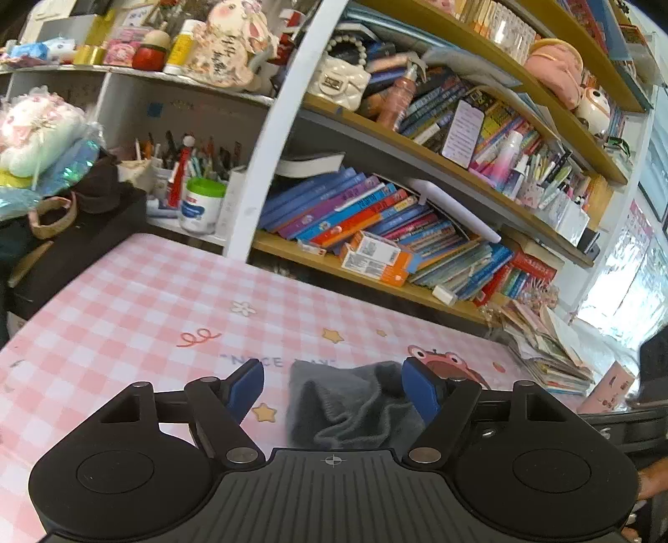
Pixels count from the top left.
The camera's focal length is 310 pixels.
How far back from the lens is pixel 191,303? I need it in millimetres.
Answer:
393 millimetres.
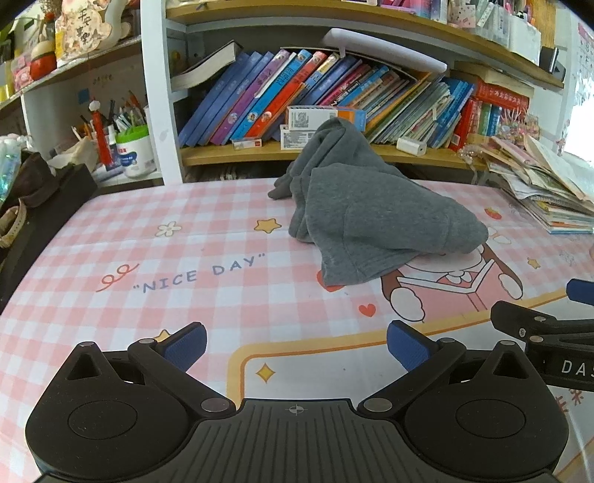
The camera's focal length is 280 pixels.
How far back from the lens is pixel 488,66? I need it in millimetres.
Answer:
412 millimetres.
